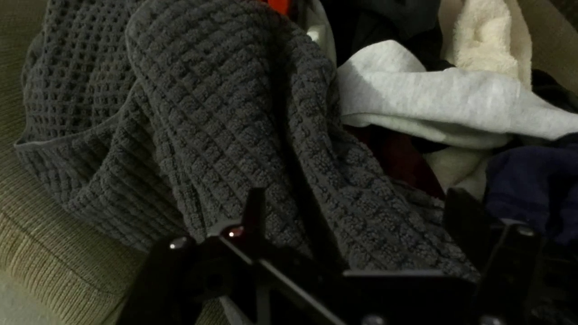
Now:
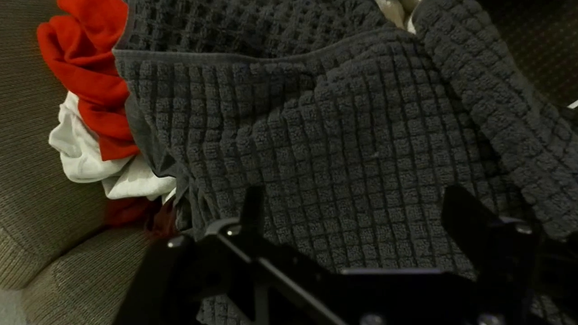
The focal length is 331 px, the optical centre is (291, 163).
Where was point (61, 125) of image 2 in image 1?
hidden
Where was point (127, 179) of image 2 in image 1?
hidden
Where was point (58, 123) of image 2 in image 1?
hidden
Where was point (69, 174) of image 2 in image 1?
hidden
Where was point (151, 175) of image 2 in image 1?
hidden
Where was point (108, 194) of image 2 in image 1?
hidden
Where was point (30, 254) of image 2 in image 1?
[104, 293]
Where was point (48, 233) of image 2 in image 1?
[116, 268]
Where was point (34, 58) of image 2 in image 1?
hidden
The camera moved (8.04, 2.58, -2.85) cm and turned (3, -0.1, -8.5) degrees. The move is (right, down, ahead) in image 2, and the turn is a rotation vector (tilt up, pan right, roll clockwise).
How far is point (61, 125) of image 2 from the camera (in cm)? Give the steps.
Match in image 1: hidden, so can't triangulate
Depth by eye: about 43.7 cm
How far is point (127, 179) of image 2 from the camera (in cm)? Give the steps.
Match in image 1: hidden, so can't triangulate
Depth by eye: about 43.1 cm
